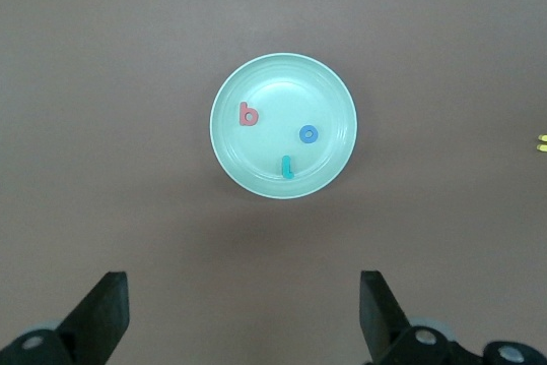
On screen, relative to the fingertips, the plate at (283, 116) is higher.
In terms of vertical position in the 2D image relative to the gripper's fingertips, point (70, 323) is further down.
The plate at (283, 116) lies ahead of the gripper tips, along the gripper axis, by 38.9 centimetres.
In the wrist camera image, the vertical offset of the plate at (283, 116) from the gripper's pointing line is 4.8 centimetres up.
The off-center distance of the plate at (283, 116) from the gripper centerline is 2.8 centimetres to the right.
